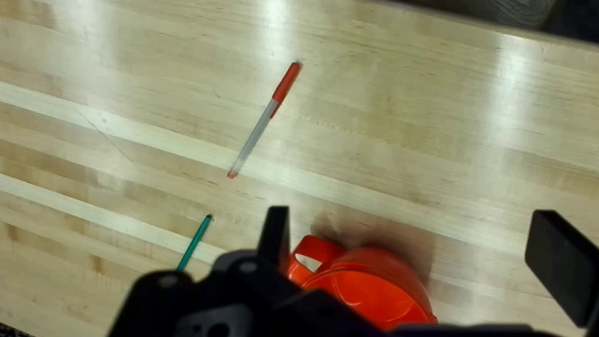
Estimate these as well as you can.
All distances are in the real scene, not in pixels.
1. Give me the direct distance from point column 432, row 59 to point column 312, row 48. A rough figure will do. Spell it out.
Four inches
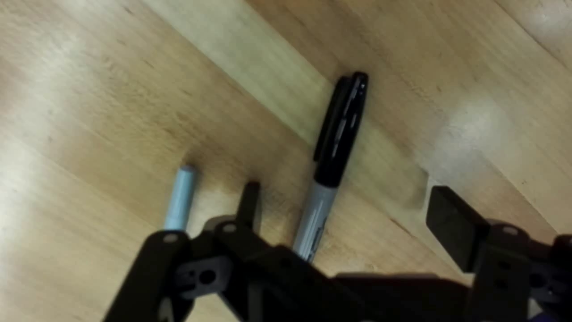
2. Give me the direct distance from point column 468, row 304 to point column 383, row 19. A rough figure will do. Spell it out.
Four inches
